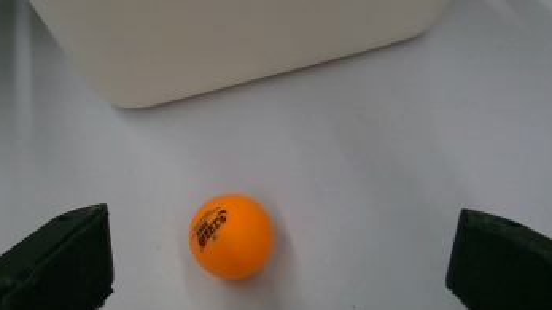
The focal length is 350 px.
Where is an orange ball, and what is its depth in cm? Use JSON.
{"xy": [231, 226], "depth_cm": 15.1}
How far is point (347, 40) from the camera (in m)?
0.216
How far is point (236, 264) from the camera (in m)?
0.155
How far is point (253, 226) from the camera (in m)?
0.154
